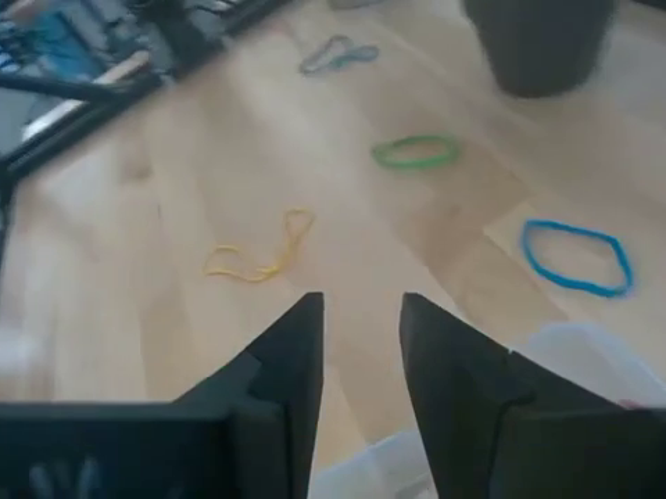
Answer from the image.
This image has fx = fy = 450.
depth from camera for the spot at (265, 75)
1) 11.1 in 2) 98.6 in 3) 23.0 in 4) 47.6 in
3)

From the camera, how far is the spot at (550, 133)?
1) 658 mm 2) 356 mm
2)

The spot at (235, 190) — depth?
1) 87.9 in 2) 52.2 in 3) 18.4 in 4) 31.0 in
3)

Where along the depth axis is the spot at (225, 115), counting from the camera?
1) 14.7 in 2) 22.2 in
2)

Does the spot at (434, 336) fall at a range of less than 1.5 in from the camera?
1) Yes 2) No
2)

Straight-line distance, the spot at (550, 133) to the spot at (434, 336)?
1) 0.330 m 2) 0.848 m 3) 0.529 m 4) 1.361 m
1)

